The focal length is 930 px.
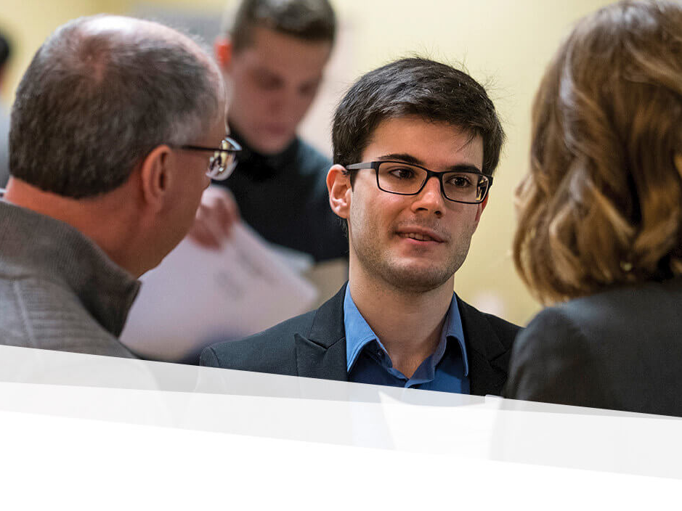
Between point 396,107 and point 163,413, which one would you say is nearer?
point 396,107

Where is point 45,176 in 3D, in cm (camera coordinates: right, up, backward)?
(-73, 19, -227)

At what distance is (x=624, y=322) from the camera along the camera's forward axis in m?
1.93

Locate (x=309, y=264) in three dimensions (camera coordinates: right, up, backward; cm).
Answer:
(-7, -2, -216)

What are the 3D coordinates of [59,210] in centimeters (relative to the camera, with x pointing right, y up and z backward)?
(-69, 11, -226)

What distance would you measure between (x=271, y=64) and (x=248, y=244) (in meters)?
0.44

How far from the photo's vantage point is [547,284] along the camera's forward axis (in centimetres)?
198

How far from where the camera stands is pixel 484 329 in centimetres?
203

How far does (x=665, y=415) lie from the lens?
78.0 inches

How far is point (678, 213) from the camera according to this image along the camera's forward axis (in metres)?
1.90

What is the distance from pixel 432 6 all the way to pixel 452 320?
72 centimetres

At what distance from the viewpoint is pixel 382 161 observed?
6.51 ft

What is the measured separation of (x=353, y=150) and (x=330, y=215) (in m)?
0.17

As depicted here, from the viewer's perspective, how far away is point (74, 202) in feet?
7.41

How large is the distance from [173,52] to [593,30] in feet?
3.20

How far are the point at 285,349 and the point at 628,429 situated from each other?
779 millimetres

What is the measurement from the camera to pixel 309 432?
2.20m

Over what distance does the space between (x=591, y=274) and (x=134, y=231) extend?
1.08 meters

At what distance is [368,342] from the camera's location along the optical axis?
2.02 meters
